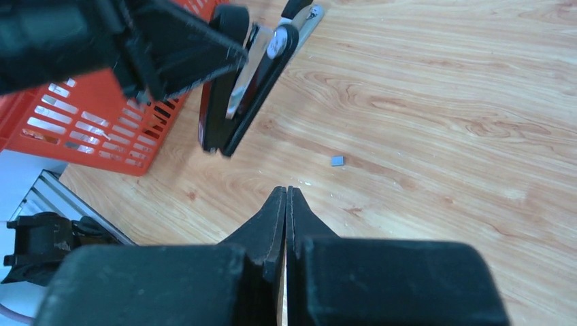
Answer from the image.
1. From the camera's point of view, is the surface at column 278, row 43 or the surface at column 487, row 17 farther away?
The surface at column 487, row 17 is further.
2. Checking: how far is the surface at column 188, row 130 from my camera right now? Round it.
Estimated at 53 centimetres.
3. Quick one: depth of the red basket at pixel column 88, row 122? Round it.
Roughly 40 centimetres from the viewpoint.
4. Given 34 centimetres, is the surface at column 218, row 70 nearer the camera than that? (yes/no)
Yes.
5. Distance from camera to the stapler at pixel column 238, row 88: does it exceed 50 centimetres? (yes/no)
No.
